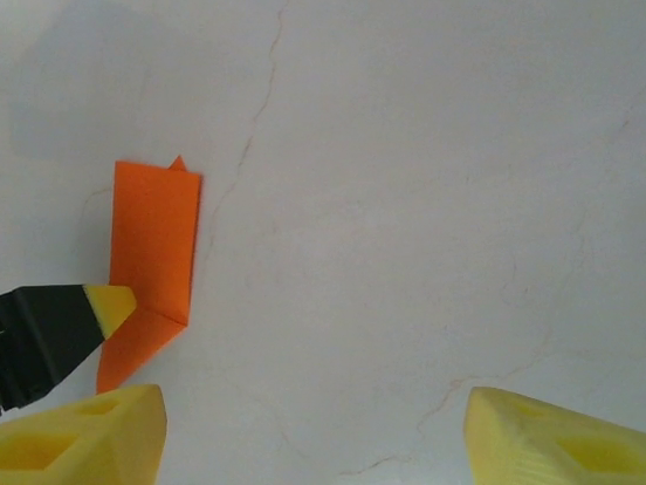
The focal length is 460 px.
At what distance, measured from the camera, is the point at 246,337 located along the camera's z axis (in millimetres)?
268

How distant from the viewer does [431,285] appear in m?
0.200

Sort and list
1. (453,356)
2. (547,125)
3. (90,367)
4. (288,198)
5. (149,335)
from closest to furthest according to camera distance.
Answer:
(547,125) → (453,356) → (288,198) → (149,335) → (90,367)

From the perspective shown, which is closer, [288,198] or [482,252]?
[482,252]

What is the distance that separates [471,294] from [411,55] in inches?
4.18

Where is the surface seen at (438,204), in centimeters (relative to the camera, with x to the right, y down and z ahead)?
(4.9, -1.6, 19.7)

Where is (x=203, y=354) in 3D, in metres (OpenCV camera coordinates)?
(-0.077, 0.071, 0.291)

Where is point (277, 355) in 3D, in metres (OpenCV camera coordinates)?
(-0.025, 0.062, 0.253)

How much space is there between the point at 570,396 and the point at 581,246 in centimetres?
5.5

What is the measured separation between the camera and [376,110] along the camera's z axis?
0.700ft

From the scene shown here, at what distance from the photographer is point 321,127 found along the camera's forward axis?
0.761 feet

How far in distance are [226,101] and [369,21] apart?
0.099 meters

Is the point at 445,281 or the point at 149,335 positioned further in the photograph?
the point at 149,335

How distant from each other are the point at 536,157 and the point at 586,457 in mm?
127

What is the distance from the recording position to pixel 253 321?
0.264 m

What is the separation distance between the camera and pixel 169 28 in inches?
11.83

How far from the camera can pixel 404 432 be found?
0.210 meters

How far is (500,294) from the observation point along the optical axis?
7.22 inches

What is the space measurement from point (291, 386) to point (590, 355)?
0.473ft

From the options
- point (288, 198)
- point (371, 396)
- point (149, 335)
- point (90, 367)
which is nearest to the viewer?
point (371, 396)

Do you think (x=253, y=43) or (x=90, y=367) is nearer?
(x=253, y=43)

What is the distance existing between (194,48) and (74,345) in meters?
0.194

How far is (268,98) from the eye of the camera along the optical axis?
251mm
